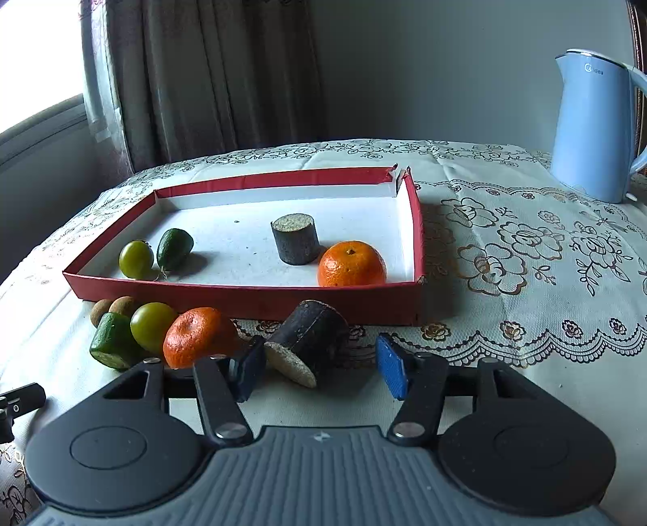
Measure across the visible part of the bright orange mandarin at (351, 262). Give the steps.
Actual size: about 3.9 cm
Endpoints: (318, 264), (383, 261)
Size in the image = sqrt((383 - 318)^2 + (264 - 261)^2) = 65 px
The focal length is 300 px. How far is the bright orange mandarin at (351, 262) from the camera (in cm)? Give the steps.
Depth = focal length * actual size / size in the image = 300 * 3.9 / 65 = 18.0 cm
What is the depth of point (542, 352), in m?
0.140
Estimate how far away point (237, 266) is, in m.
0.244
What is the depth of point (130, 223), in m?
0.309
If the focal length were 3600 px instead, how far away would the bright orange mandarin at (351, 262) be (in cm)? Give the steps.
Depth = focal length * actual size / size in the image = 3600 * 3.9 / 65 = 216.0 cm
